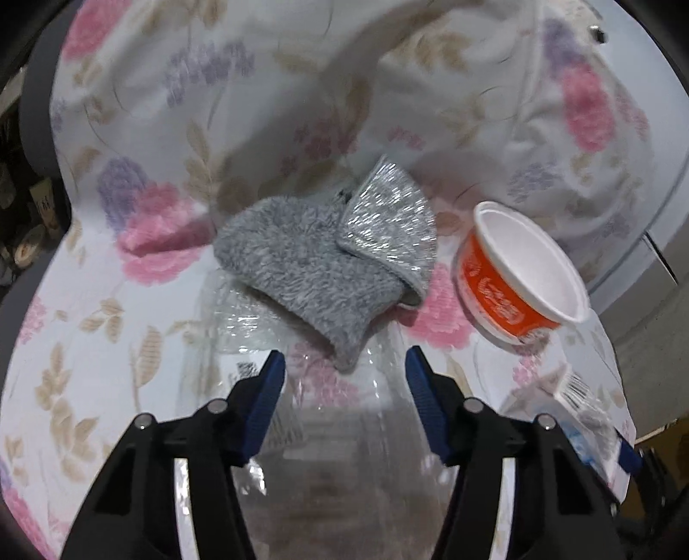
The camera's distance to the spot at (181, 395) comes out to 136 mm.
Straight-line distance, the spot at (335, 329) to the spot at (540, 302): 141 mm.
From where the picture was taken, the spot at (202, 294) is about 187 mm away.
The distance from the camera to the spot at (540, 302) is 147 mm.
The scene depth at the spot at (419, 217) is 194 mm.
